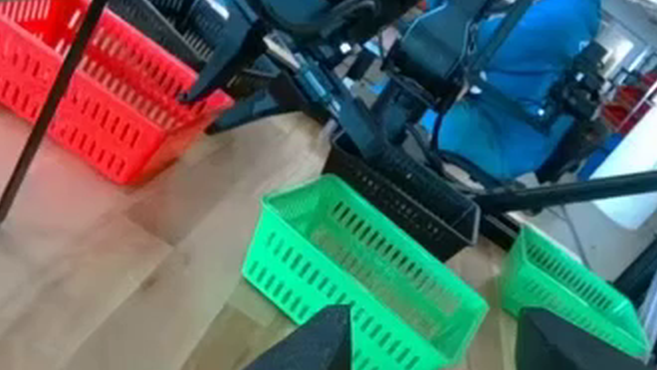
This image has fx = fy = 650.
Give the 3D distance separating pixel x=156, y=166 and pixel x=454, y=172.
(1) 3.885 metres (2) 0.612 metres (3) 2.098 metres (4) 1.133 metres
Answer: (2) 0.612 metres
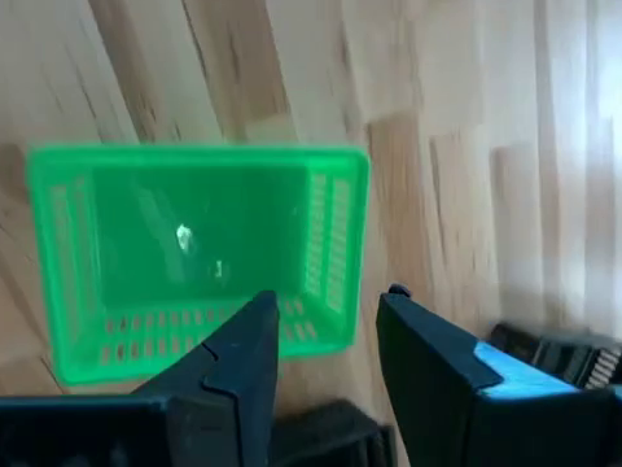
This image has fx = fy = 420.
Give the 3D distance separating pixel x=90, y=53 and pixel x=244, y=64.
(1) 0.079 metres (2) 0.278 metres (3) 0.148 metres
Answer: (1) 0.079 metres
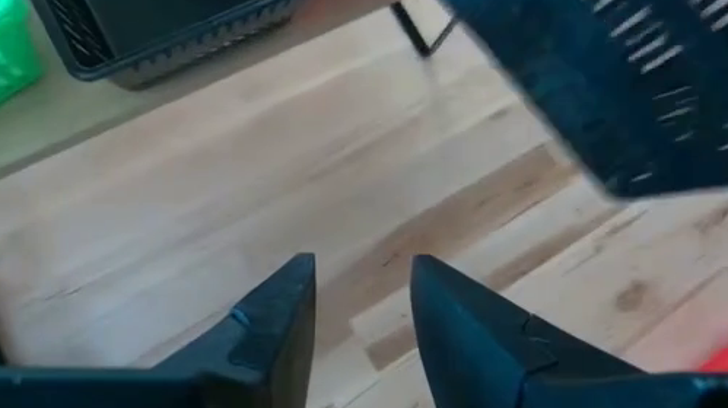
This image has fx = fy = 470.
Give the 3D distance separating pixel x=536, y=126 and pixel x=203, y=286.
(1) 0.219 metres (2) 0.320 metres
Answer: (2) 0.320 metres
